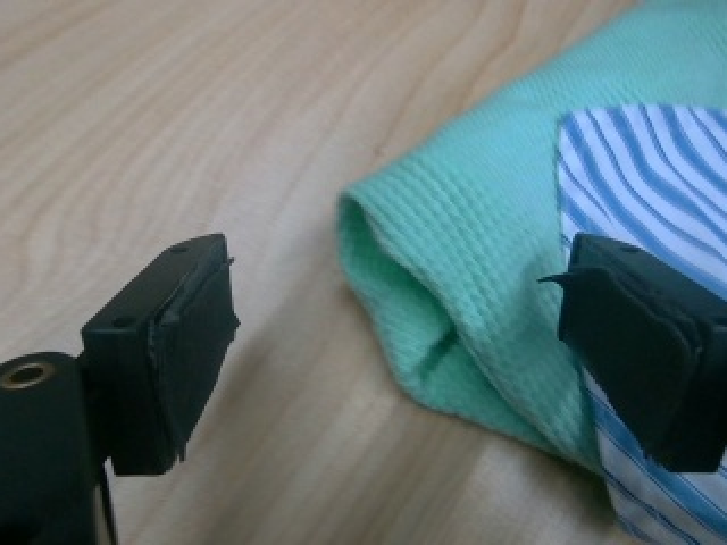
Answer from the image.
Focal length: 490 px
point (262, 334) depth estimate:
11.6 cm
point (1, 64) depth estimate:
14.0 cm
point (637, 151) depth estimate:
11.6 cm
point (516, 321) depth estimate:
9.7 cm
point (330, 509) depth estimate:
10.3 cm
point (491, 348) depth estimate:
10.5 cm
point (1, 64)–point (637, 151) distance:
17.3 cm
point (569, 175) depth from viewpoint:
10.7 cm
